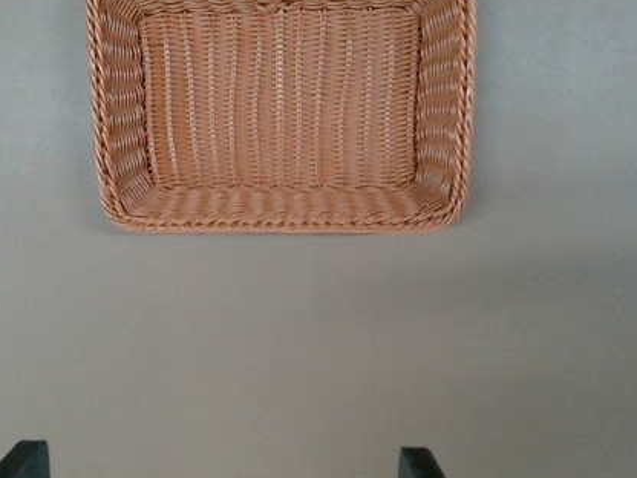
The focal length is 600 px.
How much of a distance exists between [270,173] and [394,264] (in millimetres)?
161

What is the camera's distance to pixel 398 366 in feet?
2.146

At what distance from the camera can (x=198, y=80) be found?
1.925 ft

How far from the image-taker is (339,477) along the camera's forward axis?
0.673m

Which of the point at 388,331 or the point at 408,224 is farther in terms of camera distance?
the point at 388,331

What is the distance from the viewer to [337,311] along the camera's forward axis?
64.0 cm

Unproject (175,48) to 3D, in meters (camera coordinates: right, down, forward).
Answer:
(-0.142, -0.188, 0.580)

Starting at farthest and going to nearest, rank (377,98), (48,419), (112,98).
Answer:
1. (48,419)
2. (377,98)
3. (112,98)

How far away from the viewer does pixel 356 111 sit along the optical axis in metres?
0.599

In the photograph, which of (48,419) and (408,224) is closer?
(408,224)

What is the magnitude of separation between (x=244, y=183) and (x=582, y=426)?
459 mm

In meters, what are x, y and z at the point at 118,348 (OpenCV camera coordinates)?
(-0.220, 0.121, 0.633)

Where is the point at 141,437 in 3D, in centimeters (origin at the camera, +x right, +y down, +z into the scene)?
(-20.1, 22.6, 65.2)

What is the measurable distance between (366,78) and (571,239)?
27.1 cm

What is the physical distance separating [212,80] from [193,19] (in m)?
0.061

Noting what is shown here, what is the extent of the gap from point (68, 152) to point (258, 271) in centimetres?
23.3

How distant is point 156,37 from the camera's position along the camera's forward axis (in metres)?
0.577

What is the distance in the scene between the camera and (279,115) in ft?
1.957

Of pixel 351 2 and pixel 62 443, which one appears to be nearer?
pixel 351 2

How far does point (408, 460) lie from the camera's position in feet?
0.475

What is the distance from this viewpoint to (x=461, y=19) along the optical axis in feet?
1.732

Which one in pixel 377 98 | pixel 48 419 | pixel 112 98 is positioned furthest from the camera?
pixel 48 419

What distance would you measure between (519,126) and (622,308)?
22.6cm
